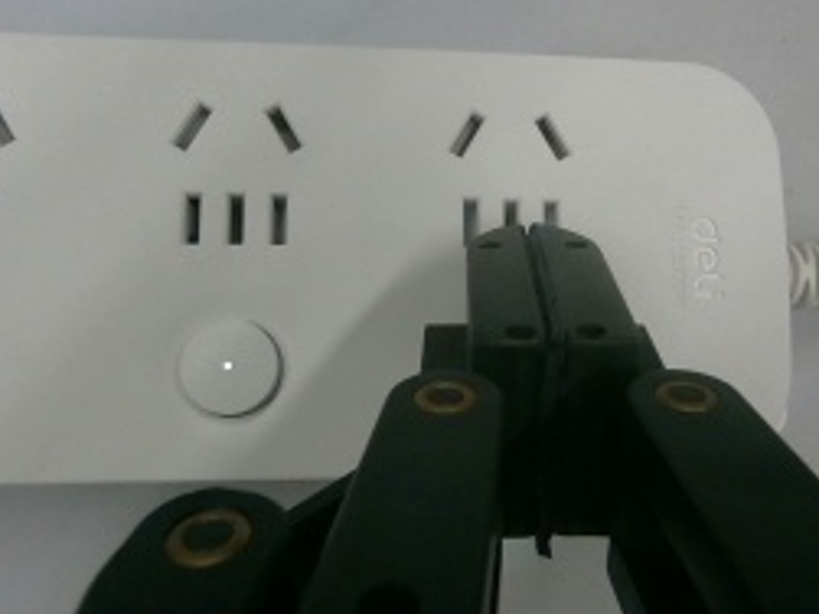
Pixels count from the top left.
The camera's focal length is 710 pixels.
Need depth of the power strip from the camera. Reply in plain English.
That's 4 in.
